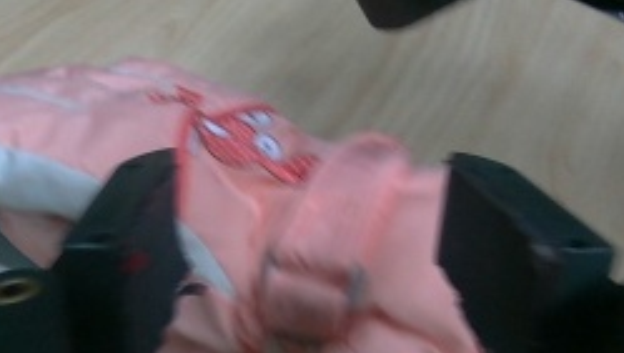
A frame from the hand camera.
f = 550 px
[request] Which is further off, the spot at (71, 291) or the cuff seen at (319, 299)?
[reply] the cuff seen at (319, 299)
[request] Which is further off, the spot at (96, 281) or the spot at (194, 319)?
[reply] the spot at (194, 319)
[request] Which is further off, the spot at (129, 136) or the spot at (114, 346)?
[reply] the spot at (129, 136)
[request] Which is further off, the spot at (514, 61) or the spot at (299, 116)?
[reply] the spot at (514, 61)
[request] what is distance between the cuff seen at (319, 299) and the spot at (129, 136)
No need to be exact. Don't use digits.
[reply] sixty-six millimetres
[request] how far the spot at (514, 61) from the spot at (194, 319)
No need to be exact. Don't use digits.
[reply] two hundred sixty-five millimetres
